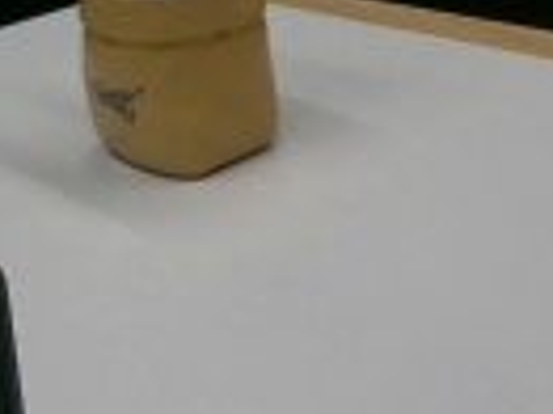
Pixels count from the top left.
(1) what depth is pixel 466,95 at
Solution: Approx. 444 millimeters.
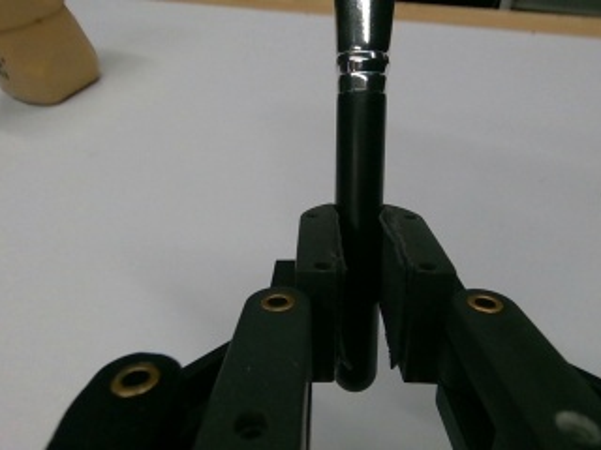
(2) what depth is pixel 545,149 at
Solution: Approx. 212 millimeters.
